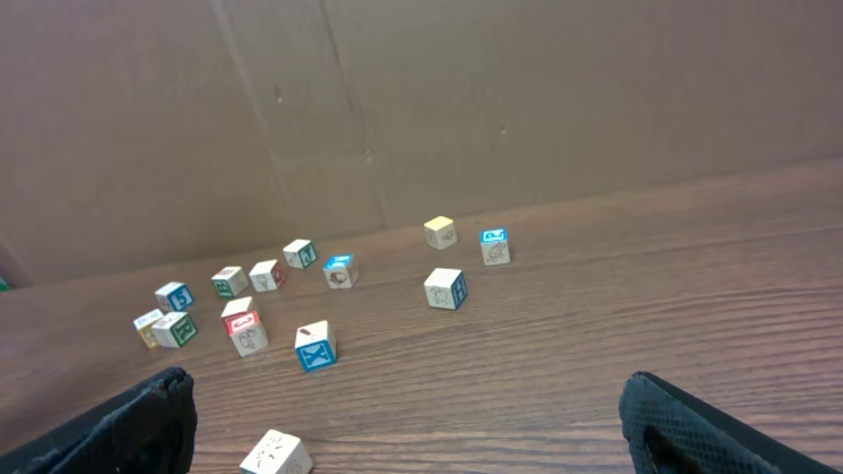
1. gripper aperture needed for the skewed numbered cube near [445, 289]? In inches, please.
1.7 inches, roughly.
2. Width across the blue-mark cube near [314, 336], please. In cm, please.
Approximately 3.6 centimetres.
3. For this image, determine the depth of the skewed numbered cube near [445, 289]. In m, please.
The depth is 0.423 metres.
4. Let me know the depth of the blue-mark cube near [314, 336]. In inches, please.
15.6 inches or so.
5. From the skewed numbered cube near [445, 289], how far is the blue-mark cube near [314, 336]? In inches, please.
~5.2 inches
